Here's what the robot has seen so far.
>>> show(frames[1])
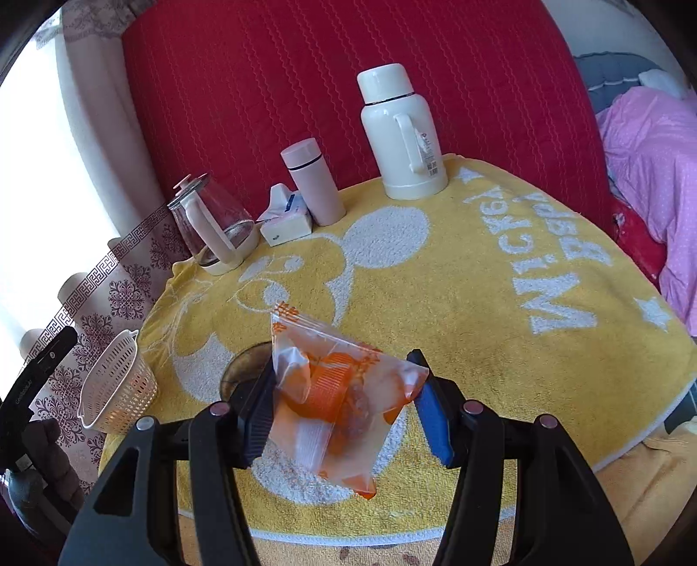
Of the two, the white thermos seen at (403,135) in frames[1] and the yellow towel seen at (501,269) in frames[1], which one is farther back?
white thermos
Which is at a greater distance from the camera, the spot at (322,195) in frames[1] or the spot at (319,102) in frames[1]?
spot at (319,102) in frames[1]
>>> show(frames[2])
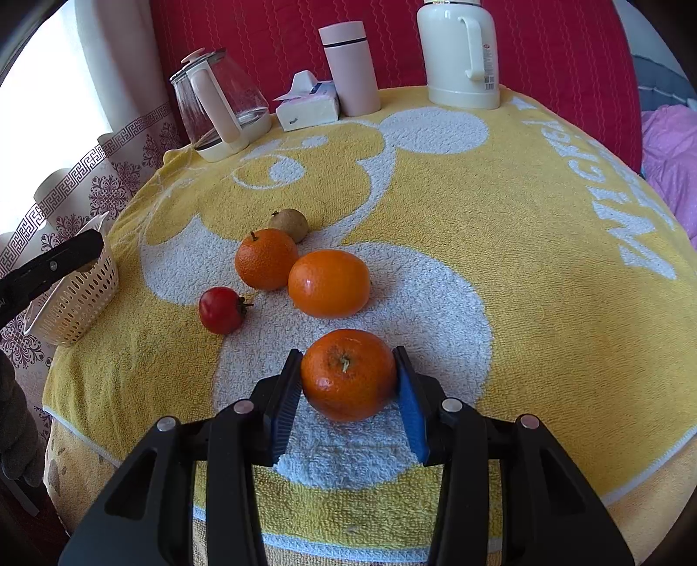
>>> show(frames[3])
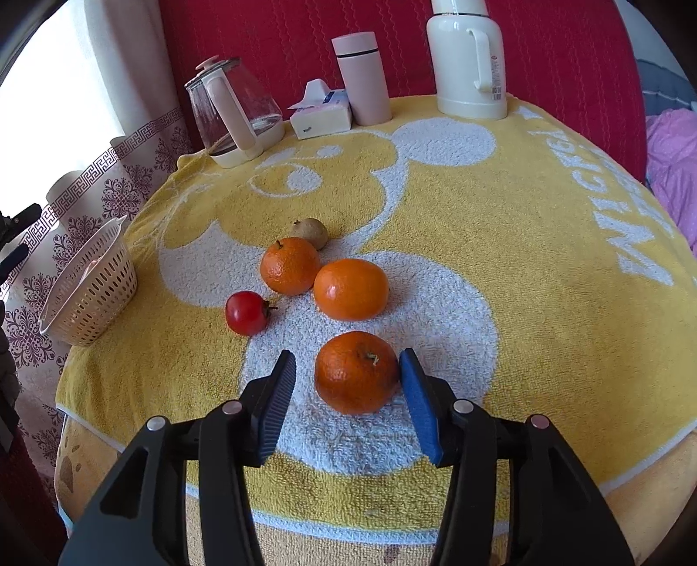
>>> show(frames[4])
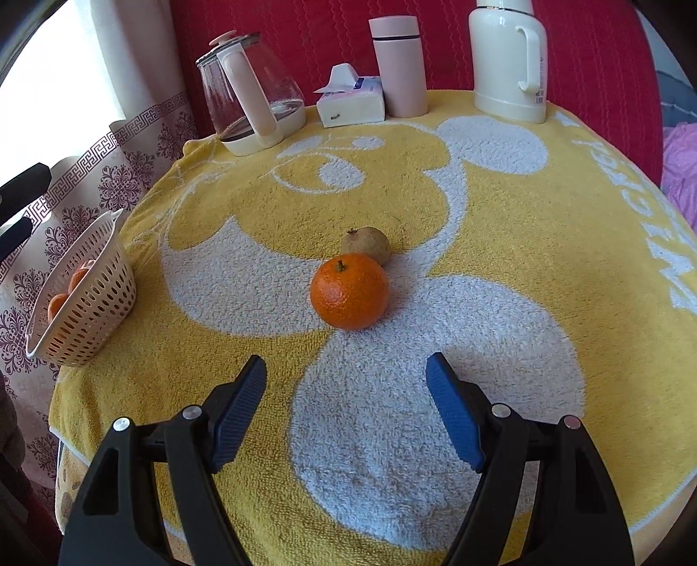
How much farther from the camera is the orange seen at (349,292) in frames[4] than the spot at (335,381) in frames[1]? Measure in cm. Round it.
3
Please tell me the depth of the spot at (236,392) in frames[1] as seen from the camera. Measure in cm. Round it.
9
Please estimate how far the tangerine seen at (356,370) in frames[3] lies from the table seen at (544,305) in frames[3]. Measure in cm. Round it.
12
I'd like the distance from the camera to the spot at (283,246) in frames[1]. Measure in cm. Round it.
49
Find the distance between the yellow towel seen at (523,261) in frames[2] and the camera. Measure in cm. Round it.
14
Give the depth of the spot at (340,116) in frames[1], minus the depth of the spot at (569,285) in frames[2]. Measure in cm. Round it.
59
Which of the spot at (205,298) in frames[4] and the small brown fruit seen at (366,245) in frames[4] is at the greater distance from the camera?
spot at (205,298) in frames[4]
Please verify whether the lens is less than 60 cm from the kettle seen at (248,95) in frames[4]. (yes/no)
Yes
